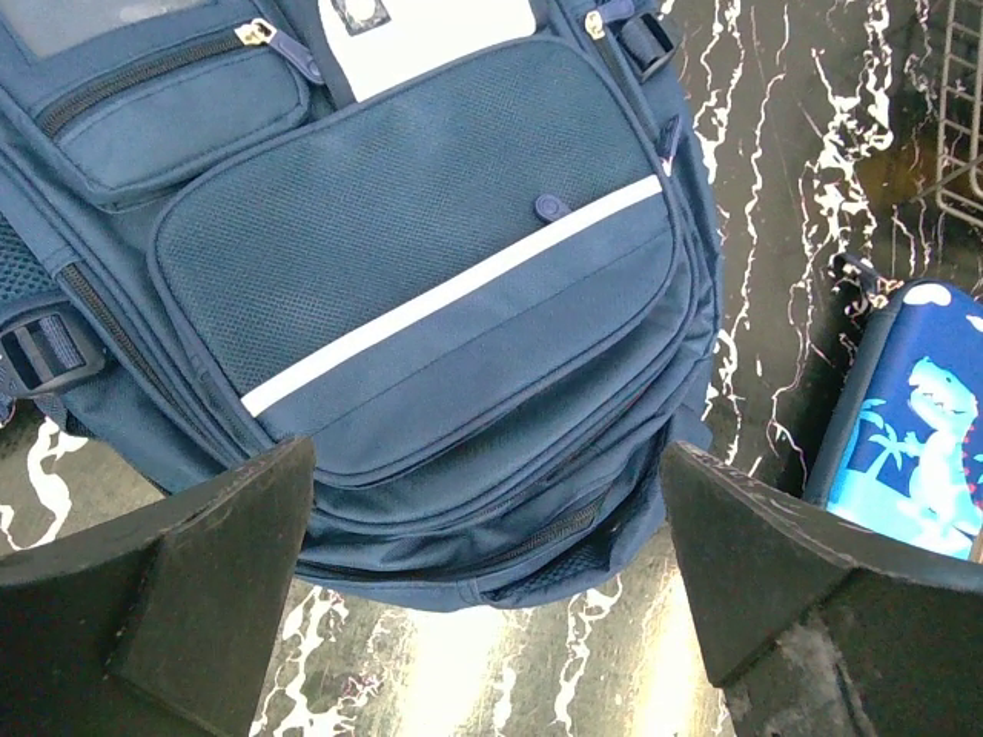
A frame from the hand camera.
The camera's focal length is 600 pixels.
How far forward along the approach axis does the navy fabric at <493, 438> sit relative to the gripper's fingertips? Report lengths in millimetres. No need to be exact.
Answer:
70 mm
